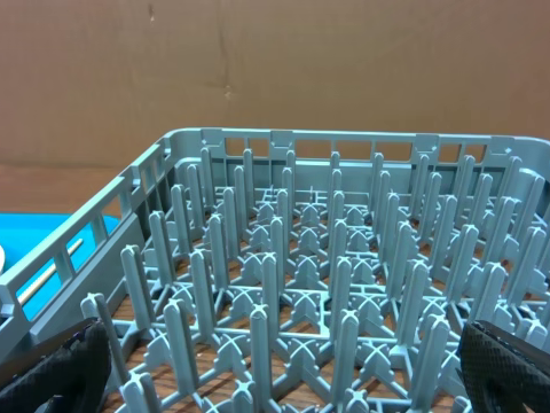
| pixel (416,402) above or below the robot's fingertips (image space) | below |
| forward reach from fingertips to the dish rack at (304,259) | 9.2 in |
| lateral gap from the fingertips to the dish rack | right by 0.7 in |
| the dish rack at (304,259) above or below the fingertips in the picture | above |
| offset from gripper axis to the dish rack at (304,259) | right by 0.7 in, down by 5.0 in |
